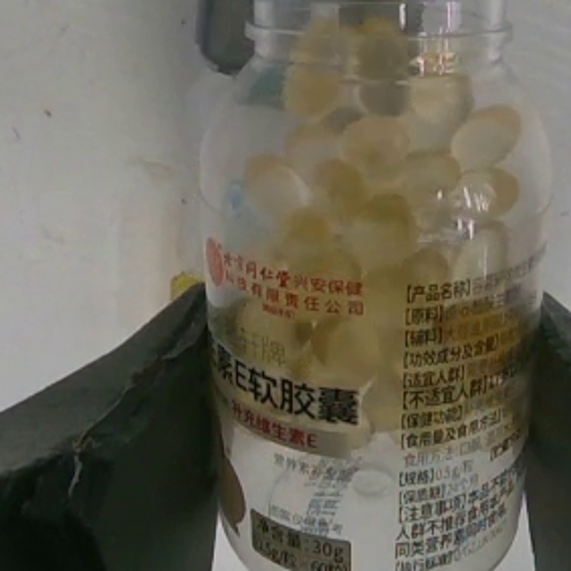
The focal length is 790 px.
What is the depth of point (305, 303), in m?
0.097
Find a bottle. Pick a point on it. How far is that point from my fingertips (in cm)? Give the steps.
Where the fingertips would meet: pixel (376, 297), depth ≈ 14.9 cm
Bottle: pixel (378, 152), depth ≈ 9.2 cm
Forward = object depth - fingertip depth = 9.2 - 14.9 = -5.7 cm
Right of the fingertips ≈ 0.0 cm
Down from the fingertips ≈ -2.4 cm
Distance = √(forward² + right² + down²) = √((-5.7)² + 0.0² + (-2.4)²) = 6.2 cm
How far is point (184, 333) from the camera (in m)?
0.112
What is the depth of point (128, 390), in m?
0.091
